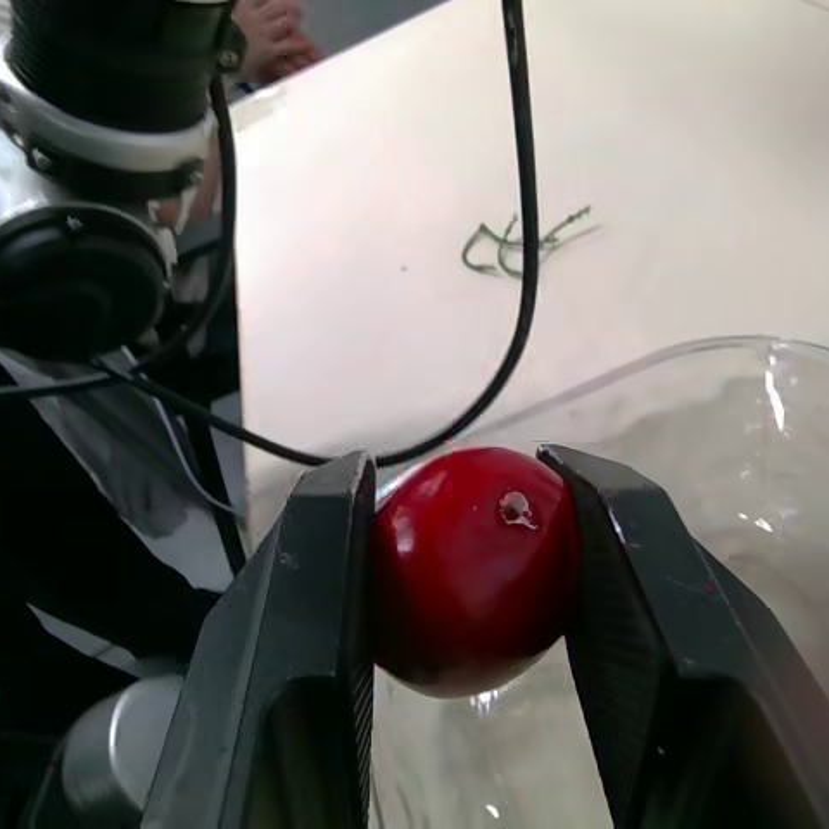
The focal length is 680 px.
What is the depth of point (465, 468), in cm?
8.2
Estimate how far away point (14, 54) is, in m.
0.195
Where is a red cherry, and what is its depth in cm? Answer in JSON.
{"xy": [475, 562], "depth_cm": 7.6}
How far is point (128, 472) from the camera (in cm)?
104.1
